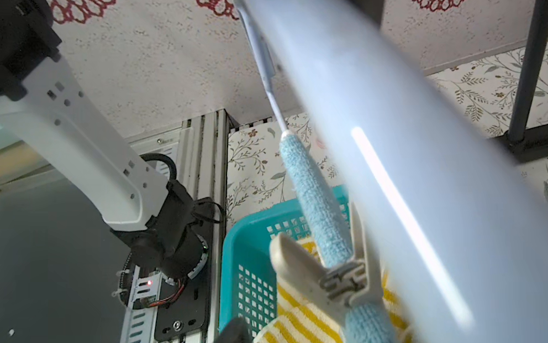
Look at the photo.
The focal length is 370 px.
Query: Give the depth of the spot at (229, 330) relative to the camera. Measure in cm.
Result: The depth is 9.4 cm.
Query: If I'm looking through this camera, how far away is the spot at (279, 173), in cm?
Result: The camera is 66.0 cm from the spot at (279, 173).
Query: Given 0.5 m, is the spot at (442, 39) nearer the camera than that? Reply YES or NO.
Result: NO
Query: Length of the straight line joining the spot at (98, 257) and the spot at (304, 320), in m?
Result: It comes to 0.394 m.
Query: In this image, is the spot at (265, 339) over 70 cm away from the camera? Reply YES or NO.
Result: NO
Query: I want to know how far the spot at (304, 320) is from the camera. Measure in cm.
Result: I'd estimate 44.2 cm.
